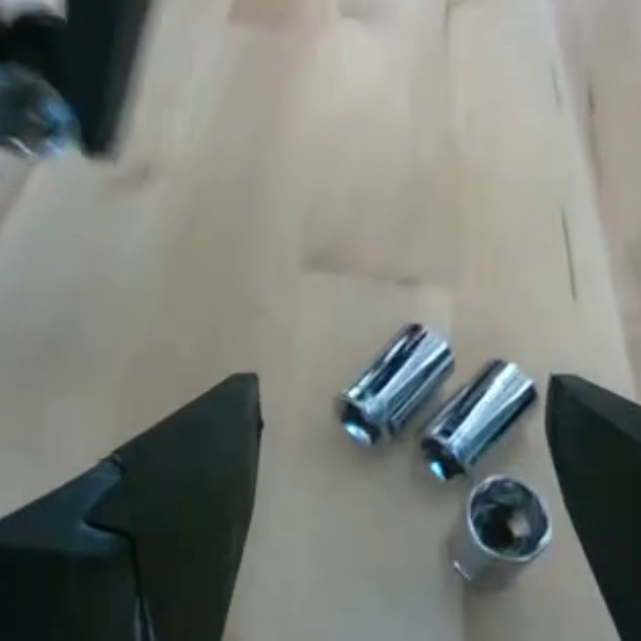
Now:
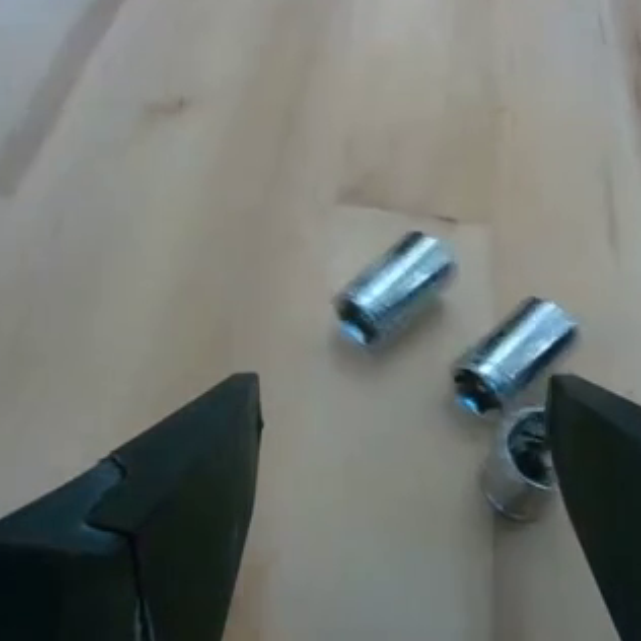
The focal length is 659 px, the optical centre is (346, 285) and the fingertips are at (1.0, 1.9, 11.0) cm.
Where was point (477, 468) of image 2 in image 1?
[444, 537]
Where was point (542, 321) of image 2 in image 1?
[504, 384]
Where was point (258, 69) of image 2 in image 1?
[221, 139]
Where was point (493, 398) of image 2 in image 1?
[457, 465]
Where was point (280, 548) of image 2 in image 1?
[266, 628]
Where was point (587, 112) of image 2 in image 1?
[544, 168]
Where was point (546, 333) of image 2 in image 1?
[508, 396]
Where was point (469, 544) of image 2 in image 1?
[441, 610]
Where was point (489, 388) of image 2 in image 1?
[453, 455]
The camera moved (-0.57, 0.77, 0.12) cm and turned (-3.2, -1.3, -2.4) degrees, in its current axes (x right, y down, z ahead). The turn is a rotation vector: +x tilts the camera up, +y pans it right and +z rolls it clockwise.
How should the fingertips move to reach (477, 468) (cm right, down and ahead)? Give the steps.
Same point in image 1: (444, 537)
Lens distortion: small
Corrected for the turn = (444, 537) rotated by (3.2, 1.3, 2.4) degrees = (448, 501)
Parallax in y = 501 - 468 = 33 px
Pixels from centre = 501 - 285 = 216 px
Depth = (focal length * move down - pixels from centre * move ahead) / parallax = (659 * 0.77 - 216 * 0.12) / 33 = (507.43 - 25.92) / 33 = 481.51 / 33 = 14.6 cm
Right of the camera = (x - centre x) * depth / focal length = (477 - 346) * 14.6 / 659 = 2.9 cm
Down from the camera = (y - centre y) * depth / focal length = (468 - 285) * 14.6 / 659 = 4.1 cm
From the fingertips = (right, down, depth) - fingertips = (2.9, 4.1, 14.6) - (1.0, 1.9, 11.0) = (1.9, 2.2, 3.6) cm
Between the fingers? no
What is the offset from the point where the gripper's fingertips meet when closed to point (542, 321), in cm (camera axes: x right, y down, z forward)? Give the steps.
Same point in image 1: (504, 384)
Lens distortion: small
Corrected for the turn = (504, 384) rotated by (3.2, 1.3, 2.4) degrees = (515, 354)
Parallax in y = 354 - 321 = 33 px
Pixels from centre = 354 - 285 = 69 px
Depth = (focal length * move down - pixels from centre * move ahead) / parallax = (659 * 0.77 - 69 * 0.12) / 33 = (507.43 - 8.28) / 33 = 499.15 / 33 = 15.1 cm
Right of the camera = (x - centre x) * depth / focal length = (542 - 346) * 15.1 / 659 = 4.5 cm
Down from the camera = (y - centre y) * depth / focal length = (321 - 285) * 15.1 / 659 = 0.8 cm
From the fingertips = (right, down, depth) - fingertips = (4.5, 0.8, 15.1) - (1.0, 1.9, 11.0) = (3.5, -1.1, 4.1) cm
Between the fingers? no
